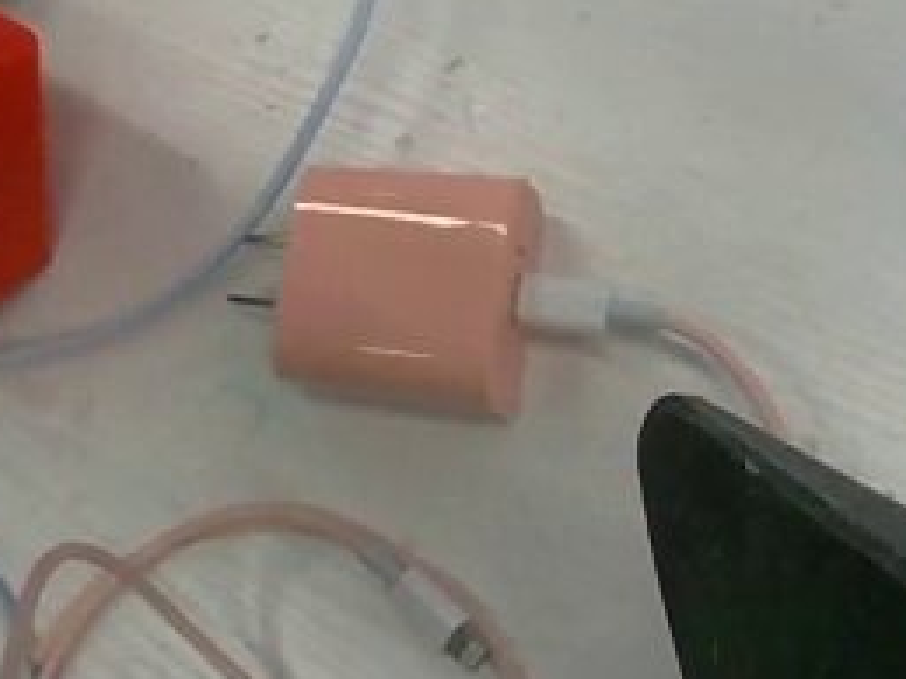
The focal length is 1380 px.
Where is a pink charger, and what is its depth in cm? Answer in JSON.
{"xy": [404, 260], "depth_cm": 24.7}
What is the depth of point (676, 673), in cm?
23.9
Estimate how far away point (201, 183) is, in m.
0.298
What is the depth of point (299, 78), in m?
0.294
